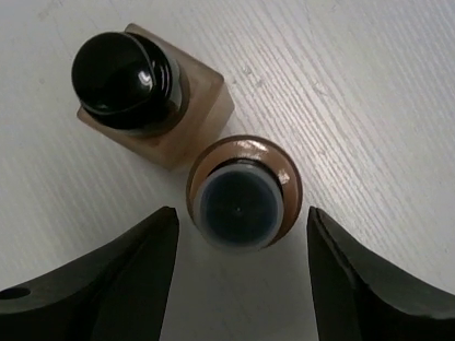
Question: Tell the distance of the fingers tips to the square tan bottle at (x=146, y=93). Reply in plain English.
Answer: The distance separating the square tan bottle at (x=146, y=93) from the fingertips is 7.2 cm.

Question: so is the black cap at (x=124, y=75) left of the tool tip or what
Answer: yes

